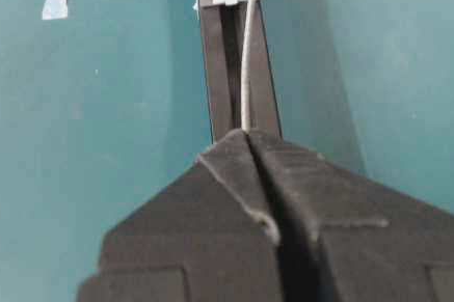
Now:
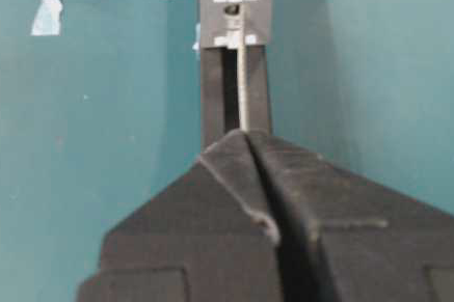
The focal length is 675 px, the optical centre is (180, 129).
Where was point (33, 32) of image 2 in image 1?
[43, 17]
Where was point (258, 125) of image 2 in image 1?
[258, 70]
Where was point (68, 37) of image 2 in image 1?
[76, 20]
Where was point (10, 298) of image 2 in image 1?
[40, 257]
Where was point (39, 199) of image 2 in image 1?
[60, 166]
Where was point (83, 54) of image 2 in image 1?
[92, 33]
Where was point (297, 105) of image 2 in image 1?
[297, 61]
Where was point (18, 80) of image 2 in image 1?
[32, 61]
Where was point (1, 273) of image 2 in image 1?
[29, 235]
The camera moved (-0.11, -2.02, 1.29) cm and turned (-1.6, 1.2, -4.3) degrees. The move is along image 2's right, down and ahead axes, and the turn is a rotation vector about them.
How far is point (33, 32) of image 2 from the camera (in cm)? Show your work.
Match in image 1: (43, 17)
Lens distortion: small
Without the rotation = (43, 17) rotated by (1.6, -1.2, 4.3) degrees = (37, -14)
Shift in y = -14 - 32 = -46 px
Pixels from centre = -14 - 129 = -143 px
Depth = (focal length * move down - pixels from centre * move ahead) / shift = (675 * (-2.02) - (-143) * 1.29) / (-46) = (-1363.5 - (-184.47)) / (-46) = -1179.03 / (-46) = 25.6 cm
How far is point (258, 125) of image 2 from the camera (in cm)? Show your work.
Match in image 1: (258, 70)
Lens distortion: small
Without the rotation = (258, 70) rotated by (1.6, -1.2, 4.3) degrees = (249, 57)
Shift in y = 57 - 125 = -68 px
Pixels from centre = 57 - 129 = -72 px
Depth = (focal length * move down - pixels from centre * move ahead) / shift = (675 * (-2.02) - (-72) * 1.29) / (-68) = (-1363.5 - (-92.88)) / (-68) = -1270.62 / (-68) = 18.7 cm
